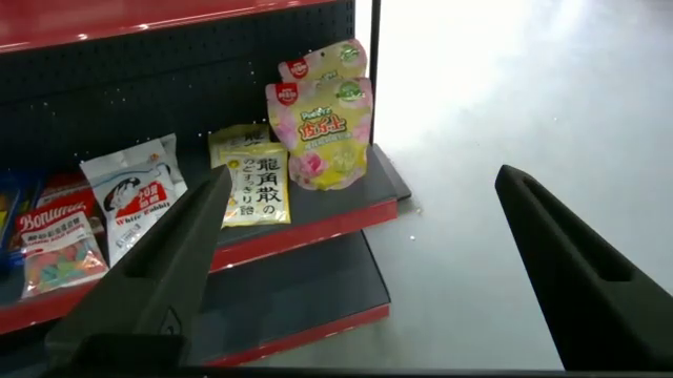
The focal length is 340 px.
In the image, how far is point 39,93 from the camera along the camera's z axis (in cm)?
61.1

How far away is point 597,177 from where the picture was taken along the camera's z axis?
147.4 cm

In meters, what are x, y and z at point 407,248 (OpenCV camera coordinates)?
(0.241, 0.207, 1.213)

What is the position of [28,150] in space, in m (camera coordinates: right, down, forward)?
(-0.603, -0.074, 0.681)

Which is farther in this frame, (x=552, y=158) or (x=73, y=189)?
(x=552, y=158)

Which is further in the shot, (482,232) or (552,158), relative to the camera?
(552,158)

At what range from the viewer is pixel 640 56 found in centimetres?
193.8

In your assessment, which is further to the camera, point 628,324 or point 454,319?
point 454,319

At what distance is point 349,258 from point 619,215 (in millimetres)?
1108

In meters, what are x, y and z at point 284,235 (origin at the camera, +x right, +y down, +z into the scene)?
(-0.095, 0.084, 0.627)

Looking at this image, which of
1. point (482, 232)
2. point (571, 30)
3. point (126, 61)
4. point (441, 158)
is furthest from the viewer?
point (571, 30)

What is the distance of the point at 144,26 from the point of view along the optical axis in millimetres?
287

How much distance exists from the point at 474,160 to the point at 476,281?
0.571 metres

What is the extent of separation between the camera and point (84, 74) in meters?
0.611

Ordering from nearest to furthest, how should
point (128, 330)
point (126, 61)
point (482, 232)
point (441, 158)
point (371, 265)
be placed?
1. point (128, 330)
2. point (126, 61)
3. point (371, 265)
4. point (482, 232)
5. point (441, 158)

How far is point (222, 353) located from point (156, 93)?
64.6 cm

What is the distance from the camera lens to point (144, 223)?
1.968ft

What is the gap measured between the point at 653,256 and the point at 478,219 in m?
0.611

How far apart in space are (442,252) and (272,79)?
828mm

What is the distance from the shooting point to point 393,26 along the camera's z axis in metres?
2.017

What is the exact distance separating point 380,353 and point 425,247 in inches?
15.30

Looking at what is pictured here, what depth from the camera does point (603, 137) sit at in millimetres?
1606

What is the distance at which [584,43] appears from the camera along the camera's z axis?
6.523 ft
